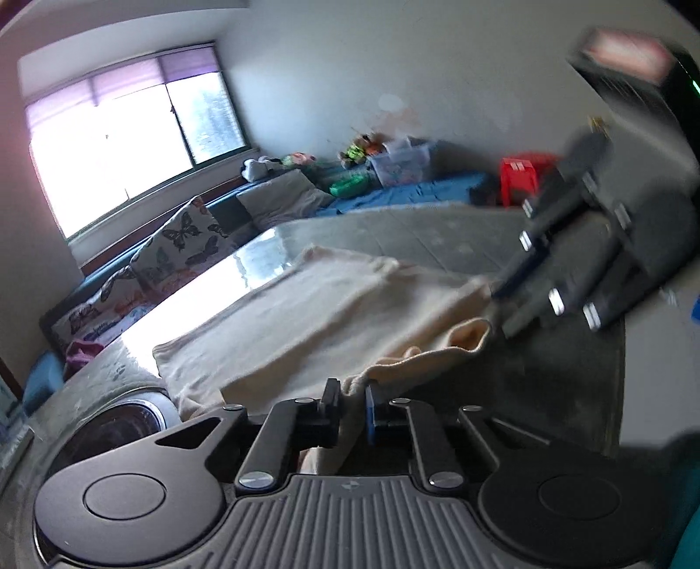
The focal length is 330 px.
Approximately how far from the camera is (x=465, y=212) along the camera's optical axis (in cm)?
47.2

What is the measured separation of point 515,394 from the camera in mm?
185

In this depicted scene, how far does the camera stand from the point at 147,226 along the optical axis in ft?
6.783

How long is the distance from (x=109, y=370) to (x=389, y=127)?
237.4cm

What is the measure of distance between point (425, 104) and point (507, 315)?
7.250 feet

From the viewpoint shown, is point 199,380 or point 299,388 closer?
point 299,388

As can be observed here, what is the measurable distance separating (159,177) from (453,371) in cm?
313.7

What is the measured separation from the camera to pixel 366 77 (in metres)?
1.989

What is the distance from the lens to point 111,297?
4.795 ft

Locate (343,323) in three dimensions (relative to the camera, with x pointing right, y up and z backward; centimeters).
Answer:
(-0.8, -1.4, -29.1)

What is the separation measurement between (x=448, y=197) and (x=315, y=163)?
4.752 ft

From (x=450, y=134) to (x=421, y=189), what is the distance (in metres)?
0.533

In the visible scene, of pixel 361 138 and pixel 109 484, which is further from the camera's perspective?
pixel 361 138

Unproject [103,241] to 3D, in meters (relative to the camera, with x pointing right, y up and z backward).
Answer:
(-2.004, 0.532, -2.014)

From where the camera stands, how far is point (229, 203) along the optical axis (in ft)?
6.938

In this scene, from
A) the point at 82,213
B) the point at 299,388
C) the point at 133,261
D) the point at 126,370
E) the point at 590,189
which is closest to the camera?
the point at 590,189

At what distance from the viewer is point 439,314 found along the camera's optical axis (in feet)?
0.792

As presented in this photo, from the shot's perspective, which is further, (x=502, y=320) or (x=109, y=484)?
(x=502, y=320)

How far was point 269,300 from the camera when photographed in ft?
1.316

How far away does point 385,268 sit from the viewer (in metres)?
0.345

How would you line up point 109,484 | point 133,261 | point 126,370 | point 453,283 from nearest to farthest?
1. point 109,484
2. point 453,283
3. point 126,370
4. point 133,261

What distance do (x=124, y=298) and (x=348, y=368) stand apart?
71.77 inches

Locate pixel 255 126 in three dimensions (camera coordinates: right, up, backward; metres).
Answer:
(-1.016, 1.886, -2.897)
